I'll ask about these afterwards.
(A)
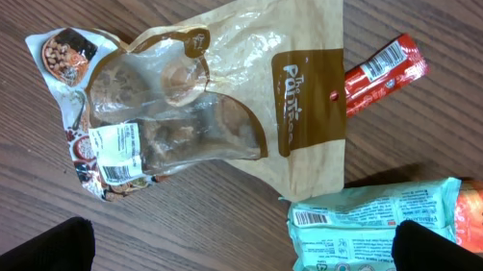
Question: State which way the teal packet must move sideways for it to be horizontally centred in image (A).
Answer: left

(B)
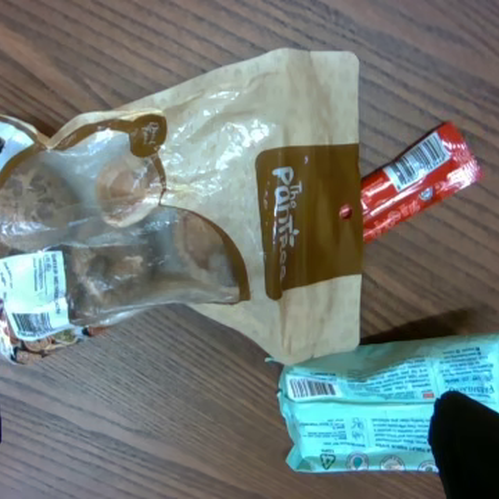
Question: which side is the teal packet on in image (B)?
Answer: right

